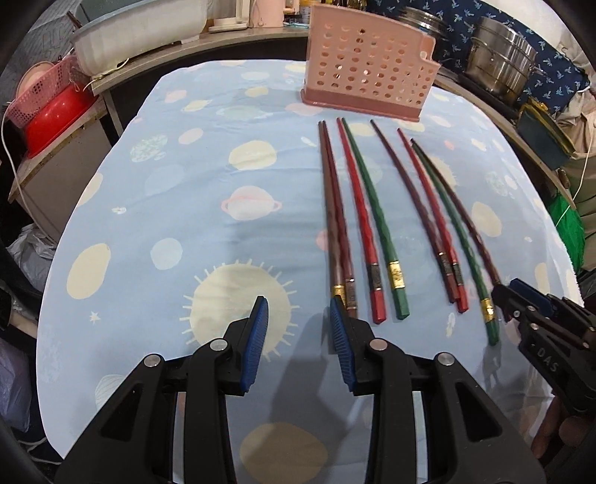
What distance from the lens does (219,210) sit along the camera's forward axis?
0.17 meters

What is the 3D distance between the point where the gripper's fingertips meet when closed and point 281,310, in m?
0.01

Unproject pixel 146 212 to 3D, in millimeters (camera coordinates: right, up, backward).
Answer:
(-128, 25, -162)

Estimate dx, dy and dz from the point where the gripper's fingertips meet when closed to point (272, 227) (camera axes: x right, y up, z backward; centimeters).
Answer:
(-1.9, 4.5, -3.3)

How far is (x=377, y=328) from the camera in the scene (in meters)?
0.13

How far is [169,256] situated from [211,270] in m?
0.04

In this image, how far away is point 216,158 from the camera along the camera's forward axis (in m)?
0.20

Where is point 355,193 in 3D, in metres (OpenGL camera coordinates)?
(0.048, 0.041, -0.186)

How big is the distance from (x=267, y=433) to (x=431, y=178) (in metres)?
0.27

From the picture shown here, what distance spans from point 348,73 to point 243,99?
0.476 feet

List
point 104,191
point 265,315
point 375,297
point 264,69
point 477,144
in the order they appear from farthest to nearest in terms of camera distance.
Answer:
1. point 264,69
2. point 477,144
3. point 104,191
4. point 375,297
5. point 265,315

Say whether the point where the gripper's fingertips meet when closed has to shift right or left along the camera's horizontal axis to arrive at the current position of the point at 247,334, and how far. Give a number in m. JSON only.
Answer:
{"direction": "left", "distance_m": 0.021}

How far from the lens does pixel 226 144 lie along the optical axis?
0.21 meters

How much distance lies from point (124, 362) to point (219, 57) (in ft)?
2.25

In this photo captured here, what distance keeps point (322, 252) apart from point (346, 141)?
0.459ft

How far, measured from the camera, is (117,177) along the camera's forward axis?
184 millimetres

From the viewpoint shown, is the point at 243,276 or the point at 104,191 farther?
the point at 104,191

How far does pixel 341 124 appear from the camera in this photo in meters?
0.25

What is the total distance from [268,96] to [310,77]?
6.7 centimetres

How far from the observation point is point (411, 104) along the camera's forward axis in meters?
0.26

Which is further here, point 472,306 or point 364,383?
point 472,306

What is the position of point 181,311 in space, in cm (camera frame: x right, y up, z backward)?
(-7.2, -4.3, -12.5)

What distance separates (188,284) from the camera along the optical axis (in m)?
0.14

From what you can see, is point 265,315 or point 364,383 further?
point 265,315

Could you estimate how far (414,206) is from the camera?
0.19 metres

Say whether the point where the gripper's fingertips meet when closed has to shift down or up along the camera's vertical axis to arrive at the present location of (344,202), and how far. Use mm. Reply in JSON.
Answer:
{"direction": "up", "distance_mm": 67}

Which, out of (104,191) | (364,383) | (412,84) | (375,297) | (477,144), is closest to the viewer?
(364,383)
